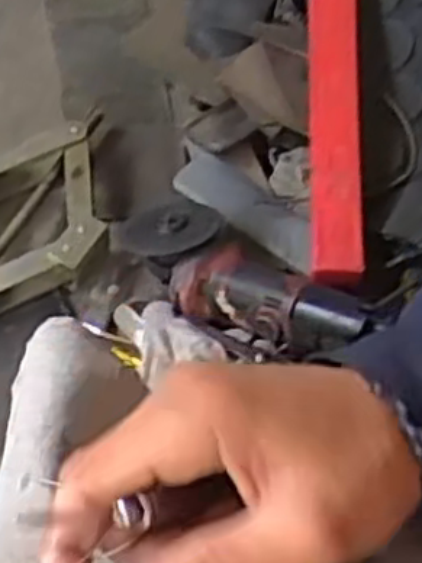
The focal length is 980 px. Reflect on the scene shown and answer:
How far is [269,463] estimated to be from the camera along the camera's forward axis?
11.71 inches

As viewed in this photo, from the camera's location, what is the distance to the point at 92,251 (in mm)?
919

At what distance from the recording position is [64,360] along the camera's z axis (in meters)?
0.512

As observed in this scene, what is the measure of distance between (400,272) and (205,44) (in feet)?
1.070

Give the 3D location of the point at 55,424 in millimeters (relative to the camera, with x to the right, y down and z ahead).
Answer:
(-72, 66, 446)

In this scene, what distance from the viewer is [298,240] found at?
892 millimetres

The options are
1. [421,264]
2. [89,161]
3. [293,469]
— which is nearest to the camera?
[293,469]

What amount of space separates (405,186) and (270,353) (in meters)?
0.192

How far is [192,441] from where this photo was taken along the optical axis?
0.984ft

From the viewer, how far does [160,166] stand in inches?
39.26

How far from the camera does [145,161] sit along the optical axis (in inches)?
39.28

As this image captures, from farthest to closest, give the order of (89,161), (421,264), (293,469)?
1. (89,161)
2. (421,264)
3. (293,469)

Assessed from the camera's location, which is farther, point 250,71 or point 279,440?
point 250,71

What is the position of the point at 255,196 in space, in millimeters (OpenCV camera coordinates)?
(41, -78, 917)

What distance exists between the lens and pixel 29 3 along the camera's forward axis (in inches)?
42.44

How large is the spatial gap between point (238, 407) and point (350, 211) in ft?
1.826

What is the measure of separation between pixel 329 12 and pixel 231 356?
350 mm

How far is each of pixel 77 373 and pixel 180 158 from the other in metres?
0.526

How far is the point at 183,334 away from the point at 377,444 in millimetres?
527

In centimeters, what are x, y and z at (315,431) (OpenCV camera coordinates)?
(3.2, 4.6, 29.8)

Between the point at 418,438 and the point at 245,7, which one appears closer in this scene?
the point at 418,438

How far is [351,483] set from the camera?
0.296 m

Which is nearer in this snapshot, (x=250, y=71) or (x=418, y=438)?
(x=418, y=438)
